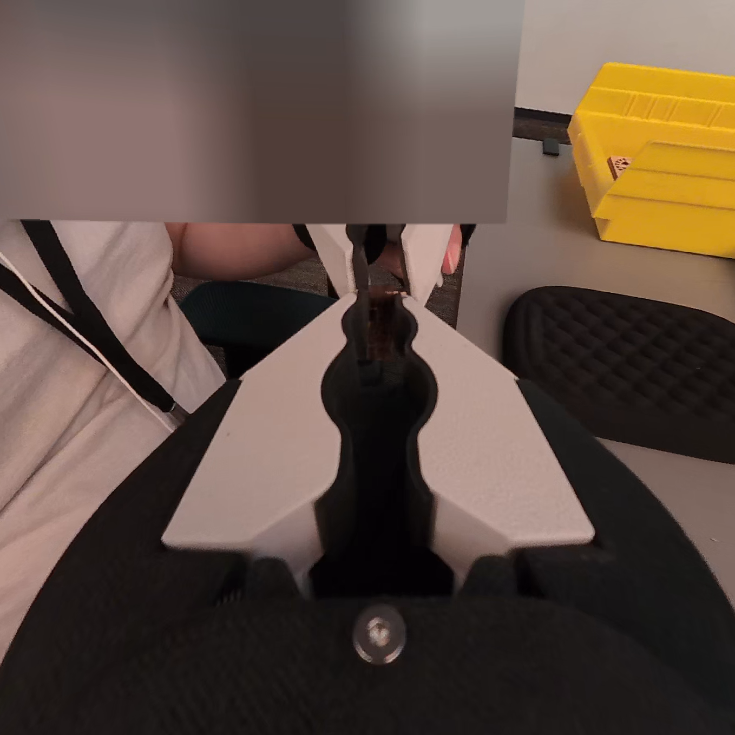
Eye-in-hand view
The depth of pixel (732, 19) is 186.9cm.
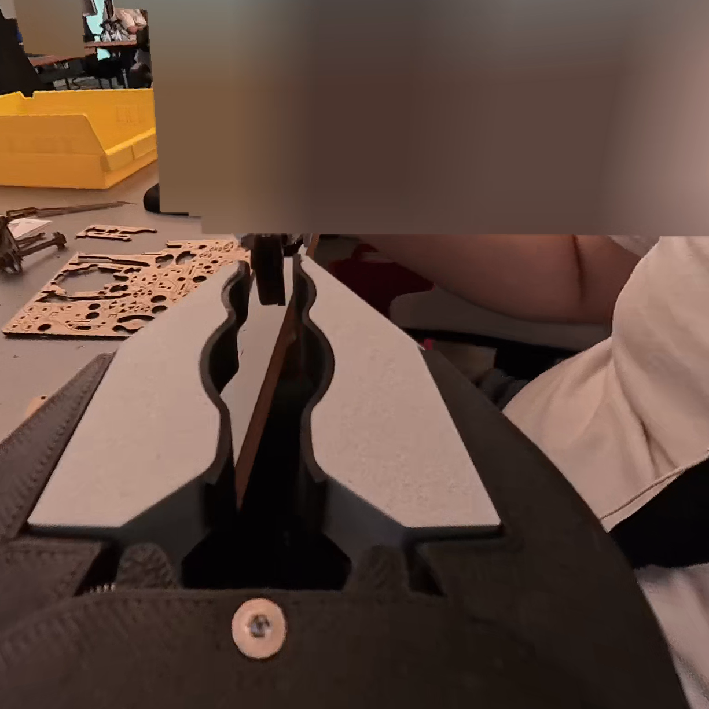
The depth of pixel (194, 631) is 5.1cm.
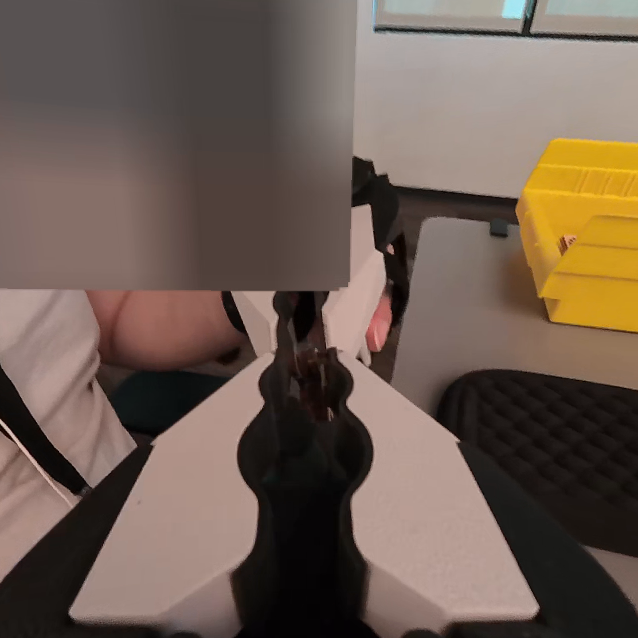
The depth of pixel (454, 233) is 58.2cm.
